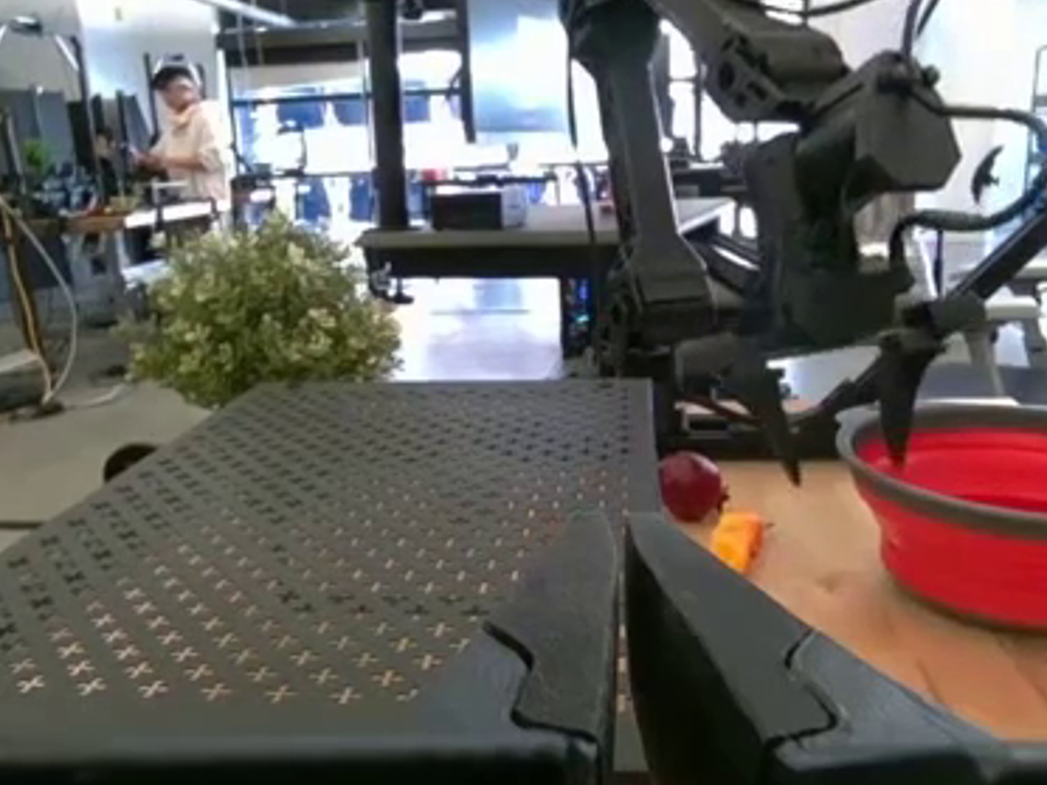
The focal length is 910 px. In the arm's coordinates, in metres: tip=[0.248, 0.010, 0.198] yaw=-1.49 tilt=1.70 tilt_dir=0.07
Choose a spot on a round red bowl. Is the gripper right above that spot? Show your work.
Round red bowl: pixel (1034, 561)
Going straight down, the gripper lands: below the picture
Error right in the picture ≈ 0.234 m
Error up in the picture ≈ 0.317 m
Picture right, in the arm's axes = (cos(yaw), sin(yaw)) = (cos(-1.49), sin(-1.49)) = (0.081, -0.997)
Picture up, in the arm's axes = (-sin(yaw), cos(yaw)) = (0.997, 0.081)
Move = error right · picture right + error up · picture up = 0.234 · (0.081, -0.997) + 0.317 · (0.997, 0.081) = (0.335, -0.208) m
New position = tip + move = (0.248, 0.010) + (0.335, -0.208) = (0.583, -0.198) m
Length of the move = √(0.335² + (-0.208)²) = 0.394 m
Lined up (within 0.02 m)? 0.394 ≥ 0.02, so no
